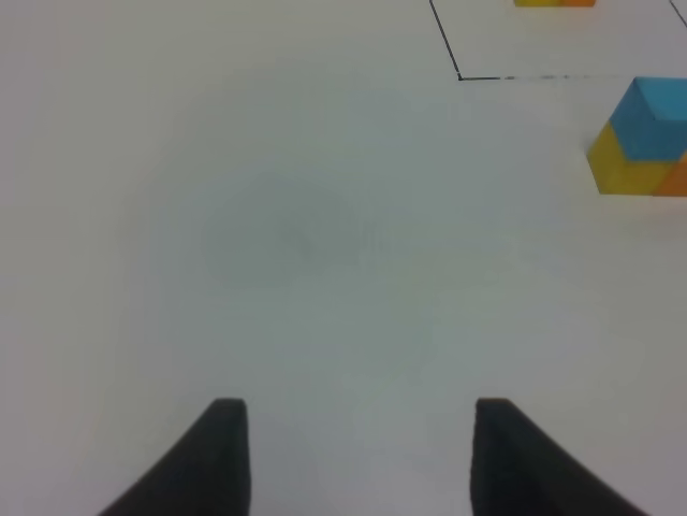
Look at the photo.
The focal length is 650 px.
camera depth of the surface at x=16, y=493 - 31.7 cm.
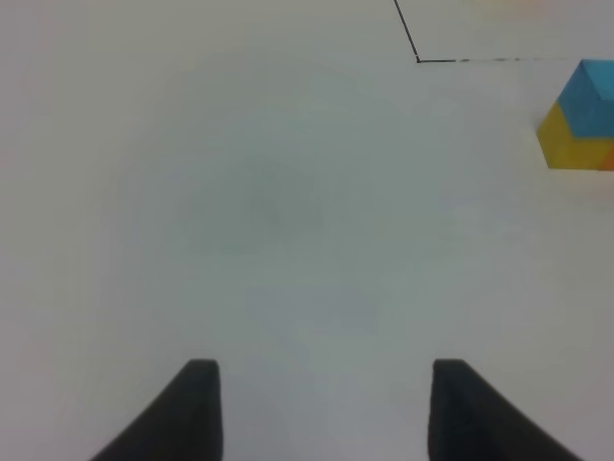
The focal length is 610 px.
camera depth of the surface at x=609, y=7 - 61.7 cm.
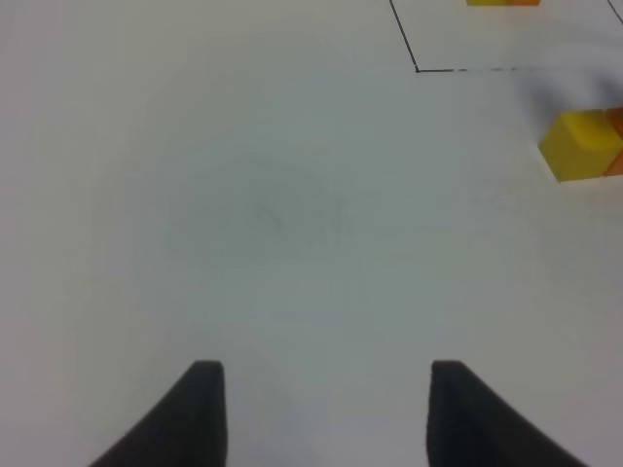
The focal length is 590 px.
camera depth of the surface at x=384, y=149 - 47.9 cm.
